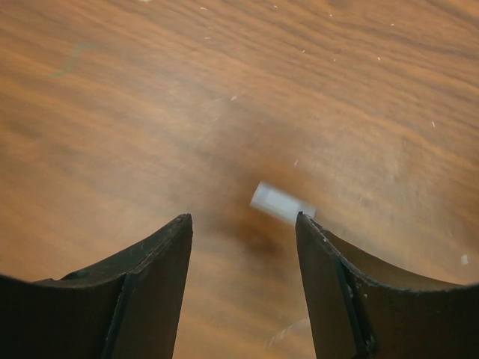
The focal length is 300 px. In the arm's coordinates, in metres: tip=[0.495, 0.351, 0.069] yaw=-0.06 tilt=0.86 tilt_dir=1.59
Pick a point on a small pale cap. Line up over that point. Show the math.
Small pale cap: pixel (282, 203)
Spot straight below the gripper: (249, 209)
Offset right in the image: about 0.021 m
Offset up in the image: about 0.004 m
Image right, in the arm's axes = (cos(yaw), sin(yaw)) = (cos(-0.06), sin(-0.06)) = (0.998, -0.060)
Image up, in the arm's axes = (-sin(yaw), cos(yaw)) = (0.060, 0.998)
Move = offset right * image right + offset up * image up = 0.021 * (0.998, -0.060) + 0.004 * (0.060, 0.998) = (0.021, 0.003) m
New position = tip + move = (0.495, 0.351) + (0.021, 0.003) = (0.516, 0.354) m
Length of the move = sqrt(0.021^2 + 0.003^2) = 0.021 m
Lined up to begin with (within 0.02 m)? 0.021 >= 0.02, so no
